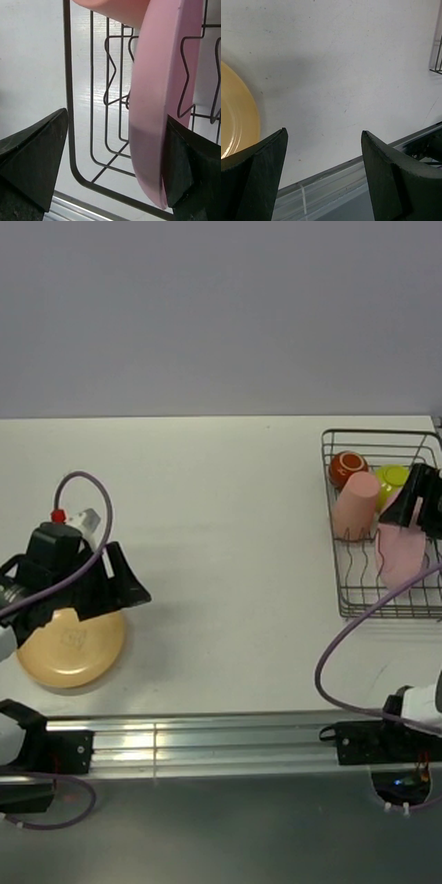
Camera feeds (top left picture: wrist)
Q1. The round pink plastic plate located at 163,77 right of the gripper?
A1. yes

